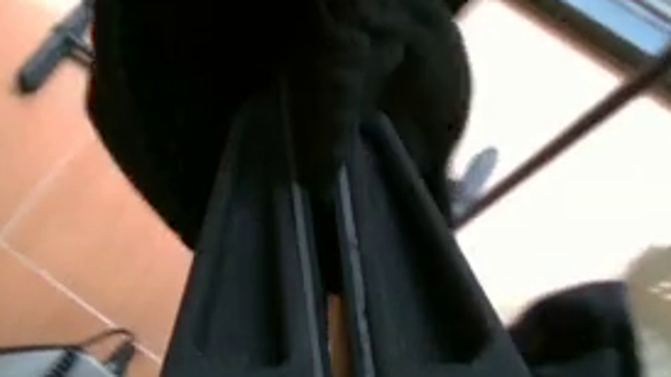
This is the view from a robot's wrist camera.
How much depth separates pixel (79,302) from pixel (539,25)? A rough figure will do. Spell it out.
twenty-eight centimetres
